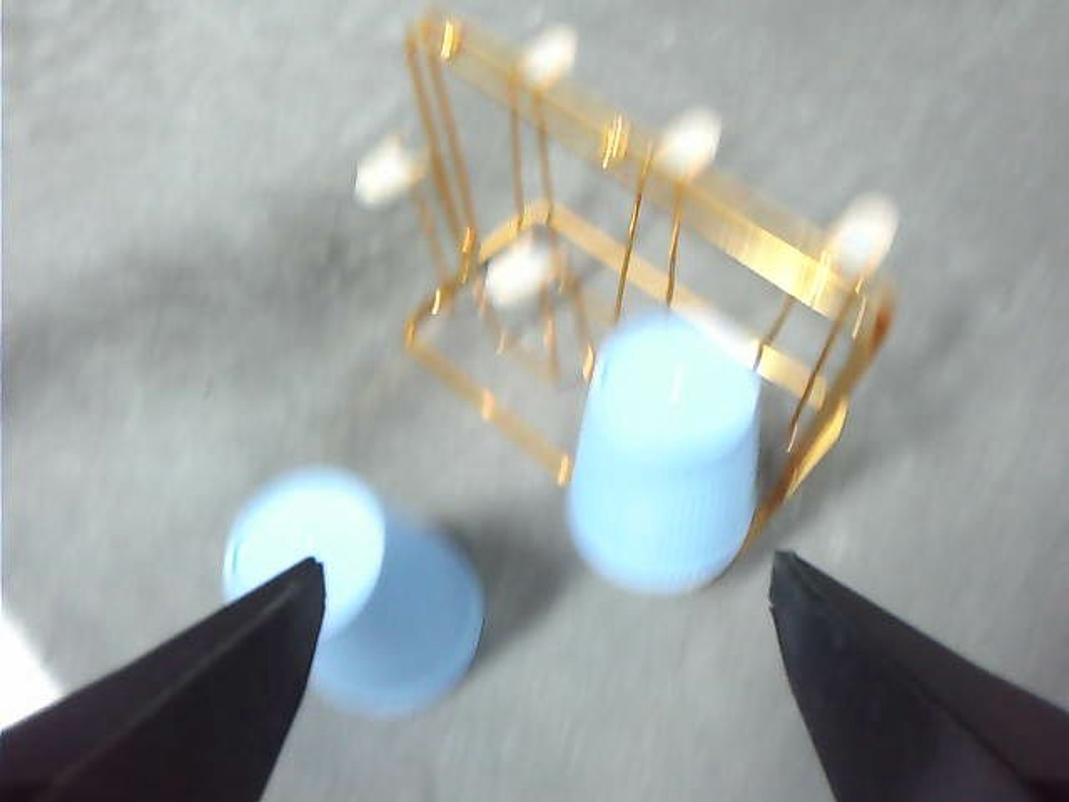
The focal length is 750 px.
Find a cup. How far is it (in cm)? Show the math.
Position in the image: (662, 492)
Opposite edges: (578, 437), (755, 472)
Span in the image = √((755 - 578)² + (472 - 437)²) = 180 px
Actual span ≈ 6.3 cm
Depth = focal length × actual span / span in the image = 750 × 6.3 / 180 = 26.2 cm
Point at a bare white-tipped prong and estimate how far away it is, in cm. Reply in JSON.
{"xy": [388, 171], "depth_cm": 30.6}
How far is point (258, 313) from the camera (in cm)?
46.3
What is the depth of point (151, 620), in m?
0.383
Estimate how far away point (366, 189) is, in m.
0.306
